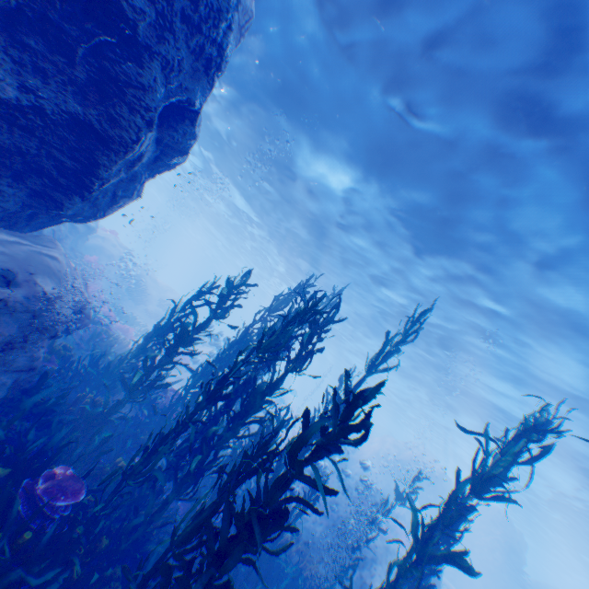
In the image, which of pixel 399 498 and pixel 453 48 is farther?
pixel 399 498

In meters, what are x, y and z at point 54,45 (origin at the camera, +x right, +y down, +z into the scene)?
(-3.89, -4.04, 4.78)

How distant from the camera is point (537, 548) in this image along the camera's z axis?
48312mm

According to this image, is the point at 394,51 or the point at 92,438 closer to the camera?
the point at 92,438

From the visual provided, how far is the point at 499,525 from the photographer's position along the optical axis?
2778cm

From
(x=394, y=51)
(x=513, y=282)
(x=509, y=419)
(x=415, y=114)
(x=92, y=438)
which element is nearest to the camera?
(x=92, y=438)

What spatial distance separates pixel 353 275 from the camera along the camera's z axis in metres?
20.0

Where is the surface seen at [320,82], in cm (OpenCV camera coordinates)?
(90, -726, 1008)

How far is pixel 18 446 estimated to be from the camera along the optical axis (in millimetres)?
5242

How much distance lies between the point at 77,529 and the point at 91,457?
1.97 m

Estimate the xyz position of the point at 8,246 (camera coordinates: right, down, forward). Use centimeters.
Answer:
(-527, -89, 543)

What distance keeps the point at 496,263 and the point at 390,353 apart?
6.03m

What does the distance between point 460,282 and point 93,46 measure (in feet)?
44.1

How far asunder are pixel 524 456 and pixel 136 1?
3120 centimetres

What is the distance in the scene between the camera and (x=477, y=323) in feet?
45.6

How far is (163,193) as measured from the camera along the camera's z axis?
2100 inches

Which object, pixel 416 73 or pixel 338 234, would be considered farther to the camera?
pixel 338 234

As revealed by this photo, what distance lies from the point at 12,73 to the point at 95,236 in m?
19.4

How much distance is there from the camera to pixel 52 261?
601cm

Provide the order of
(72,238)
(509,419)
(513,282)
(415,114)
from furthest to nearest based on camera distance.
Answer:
(509,419) > (72,238) > (513,282) > (415,114)

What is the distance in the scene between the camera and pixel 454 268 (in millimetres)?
12203

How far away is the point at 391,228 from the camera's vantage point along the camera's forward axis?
43.4 feet

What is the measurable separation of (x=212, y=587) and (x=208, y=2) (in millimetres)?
8951
